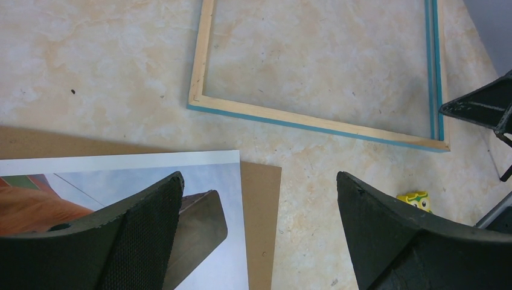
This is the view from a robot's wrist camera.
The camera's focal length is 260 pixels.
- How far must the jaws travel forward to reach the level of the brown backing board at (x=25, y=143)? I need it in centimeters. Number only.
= 8.9
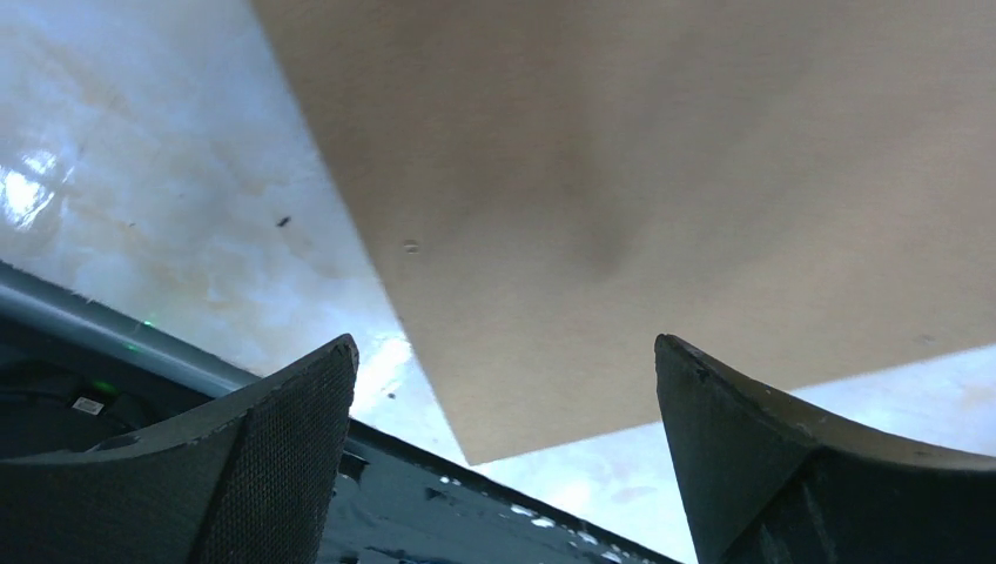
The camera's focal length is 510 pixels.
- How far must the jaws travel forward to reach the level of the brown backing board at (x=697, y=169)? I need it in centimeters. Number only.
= 4.1
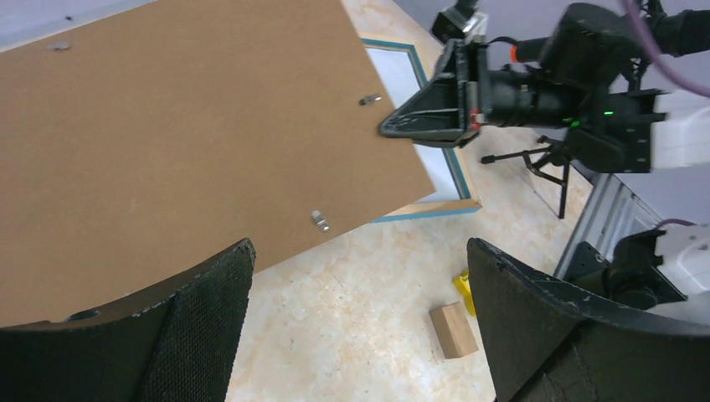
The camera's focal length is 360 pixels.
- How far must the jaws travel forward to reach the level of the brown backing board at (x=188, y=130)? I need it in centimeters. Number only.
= 19.2
